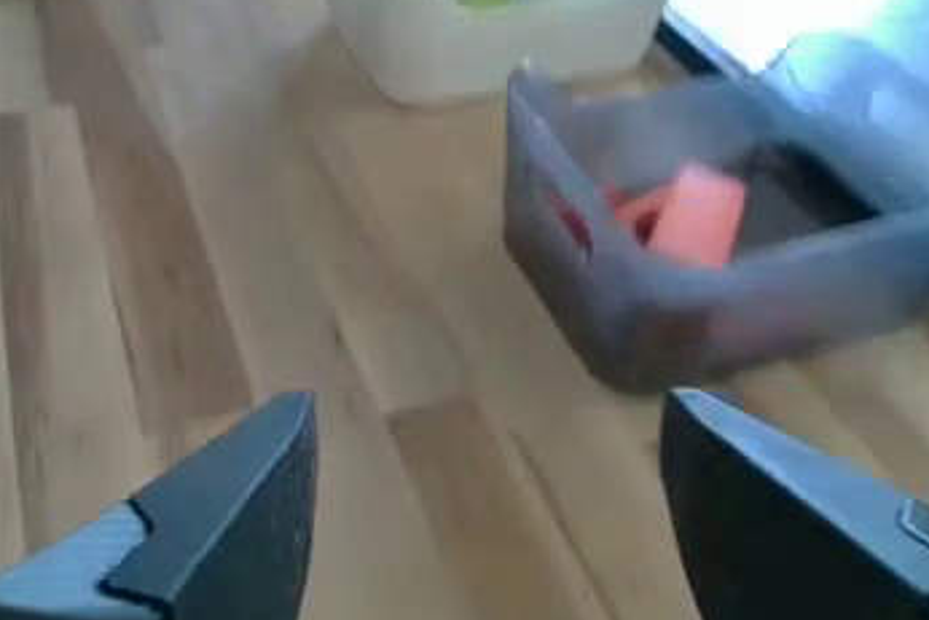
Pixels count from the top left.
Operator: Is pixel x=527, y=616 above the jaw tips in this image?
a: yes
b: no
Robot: b
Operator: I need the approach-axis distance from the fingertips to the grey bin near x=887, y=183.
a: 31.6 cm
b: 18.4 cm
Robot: a
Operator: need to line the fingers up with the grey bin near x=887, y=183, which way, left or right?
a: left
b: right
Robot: b
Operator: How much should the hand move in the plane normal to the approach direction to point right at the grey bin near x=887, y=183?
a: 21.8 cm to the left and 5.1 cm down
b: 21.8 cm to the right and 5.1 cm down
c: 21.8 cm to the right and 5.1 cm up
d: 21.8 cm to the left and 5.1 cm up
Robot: b
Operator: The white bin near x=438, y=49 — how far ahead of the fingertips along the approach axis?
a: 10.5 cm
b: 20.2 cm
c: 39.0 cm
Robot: c
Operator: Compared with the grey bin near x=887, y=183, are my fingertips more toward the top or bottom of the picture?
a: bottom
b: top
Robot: a
